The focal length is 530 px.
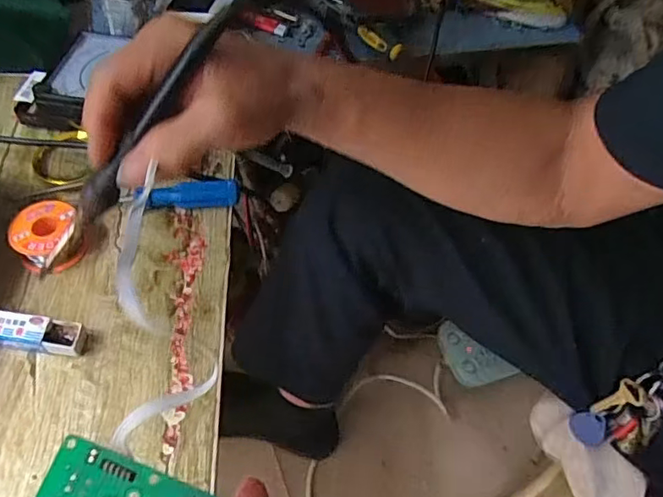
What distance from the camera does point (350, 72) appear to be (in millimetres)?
337

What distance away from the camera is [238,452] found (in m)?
0.79

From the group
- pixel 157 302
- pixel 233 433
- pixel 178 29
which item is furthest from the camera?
pixel 233 433

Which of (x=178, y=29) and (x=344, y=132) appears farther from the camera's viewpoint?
(x=344, y=132)

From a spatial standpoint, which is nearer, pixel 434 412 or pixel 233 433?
pixel 233 433

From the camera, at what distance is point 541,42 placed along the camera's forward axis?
76.3 cm

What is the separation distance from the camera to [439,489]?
2.724 feet

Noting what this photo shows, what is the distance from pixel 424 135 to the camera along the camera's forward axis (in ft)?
1.21

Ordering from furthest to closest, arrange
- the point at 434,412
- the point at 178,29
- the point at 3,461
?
the point at 434,412 → the point at 3,461 → the point at 178,29

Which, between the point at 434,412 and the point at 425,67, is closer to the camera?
the point at 425,67

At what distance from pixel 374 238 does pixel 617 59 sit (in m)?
0.72

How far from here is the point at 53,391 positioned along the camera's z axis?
36.3cm

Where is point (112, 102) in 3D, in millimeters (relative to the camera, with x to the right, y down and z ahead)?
(-115, -76, 264)

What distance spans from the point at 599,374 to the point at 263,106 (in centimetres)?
39.8

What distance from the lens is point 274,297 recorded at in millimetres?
572

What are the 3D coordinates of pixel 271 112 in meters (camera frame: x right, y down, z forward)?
(-0.034, -0.076, 0.291)

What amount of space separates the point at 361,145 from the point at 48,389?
0.908ft

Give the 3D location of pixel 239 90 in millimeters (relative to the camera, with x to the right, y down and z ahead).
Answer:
(-50, -86, 278)

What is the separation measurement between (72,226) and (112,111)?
0.268ft

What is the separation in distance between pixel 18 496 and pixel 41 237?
181 mm

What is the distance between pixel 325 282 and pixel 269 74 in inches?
10.64

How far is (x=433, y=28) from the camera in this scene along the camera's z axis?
709mm

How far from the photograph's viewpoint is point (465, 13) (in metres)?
0.75
